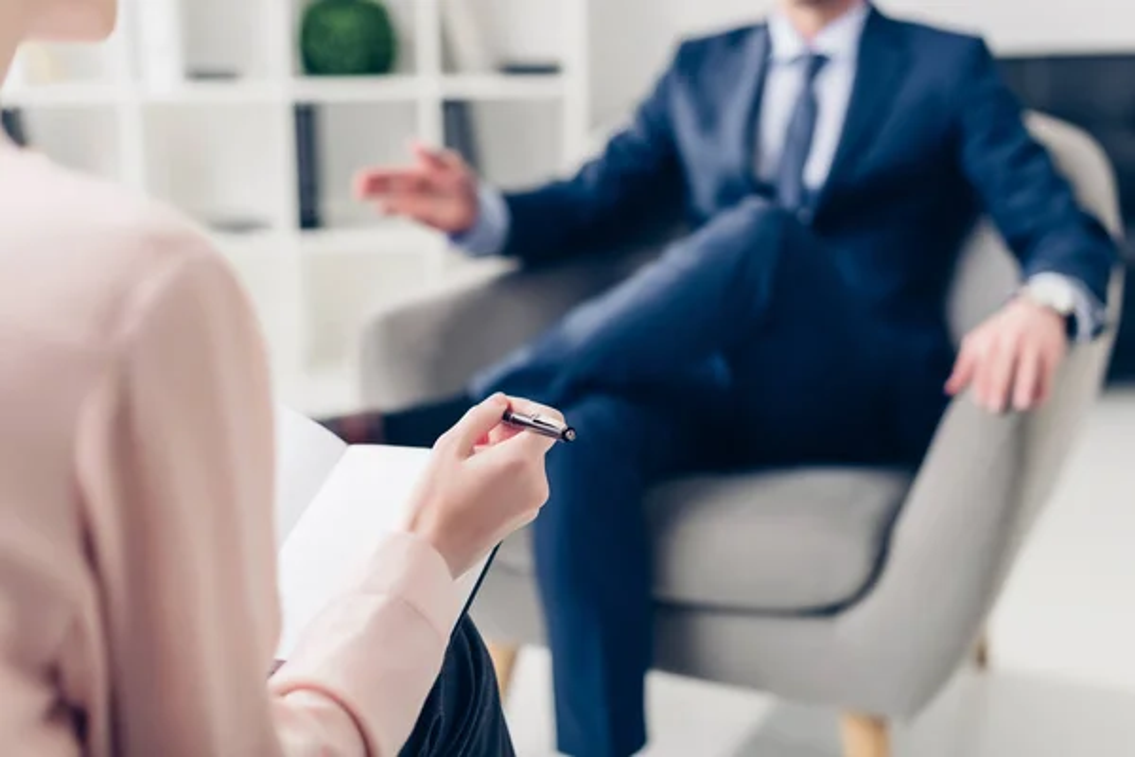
Operator: Could you estimate how far the white notebook is from the camera (metres)?
Robot: 1.54
Operator: Pick the farther one: the navy suit jacket or the white shirt cuff at [1082, 307].
Robot: navy suit jacket
Operator: How far is the suit jacket sleeve at [1026, 184] from where the picture was taken (metres)?
Robot: 2.55
Operator: Which is the far one, the armchair seat cushion or pixel [61, 385]?
Robot: armchair seat cushion
Operator: Quick check: how far is pixel [937, 133] from the suit jacket sleeve at [1026, 184] (metres)?
Robot: 0.19
Operator: What's the spatial distance between the white shirt cuff at [1082, 307] and the navy suit jacket at [869, 192] (metres)?
Robot: 0.46
Operator: Say whether pixel [613, 438] sits closer to the lens than pixel [6, 260] does. (Y/N)
Robot: N
